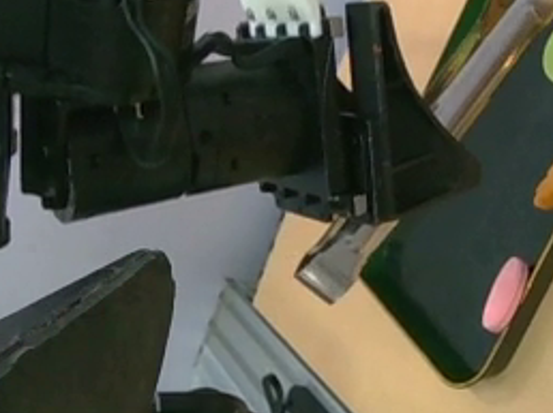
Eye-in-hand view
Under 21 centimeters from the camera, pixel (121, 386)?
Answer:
yes
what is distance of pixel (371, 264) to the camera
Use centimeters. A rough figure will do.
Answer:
62
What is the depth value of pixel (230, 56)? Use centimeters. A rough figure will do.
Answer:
37
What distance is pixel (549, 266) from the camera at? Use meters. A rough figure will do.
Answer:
0.46
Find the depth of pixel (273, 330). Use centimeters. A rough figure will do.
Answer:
74
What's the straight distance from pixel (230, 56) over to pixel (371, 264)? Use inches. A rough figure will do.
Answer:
11
